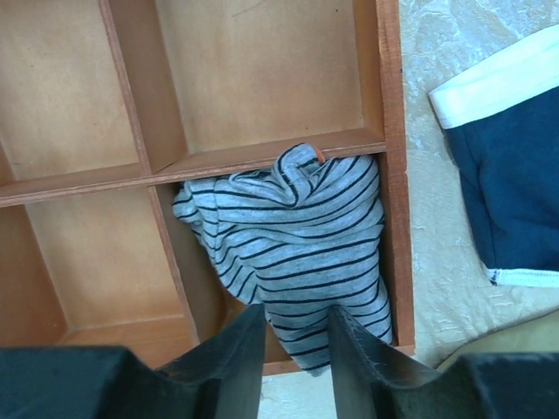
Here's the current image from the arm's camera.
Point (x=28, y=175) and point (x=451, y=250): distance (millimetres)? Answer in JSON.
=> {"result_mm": 209}
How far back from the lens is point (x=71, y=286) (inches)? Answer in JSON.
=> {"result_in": 8.0}
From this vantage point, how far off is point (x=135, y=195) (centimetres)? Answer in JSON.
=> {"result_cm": 18.7}
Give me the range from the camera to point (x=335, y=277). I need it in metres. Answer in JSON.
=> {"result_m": 0.142}
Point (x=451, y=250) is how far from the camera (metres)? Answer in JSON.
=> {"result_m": 0.188}
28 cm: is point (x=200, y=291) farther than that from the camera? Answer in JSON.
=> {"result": false}
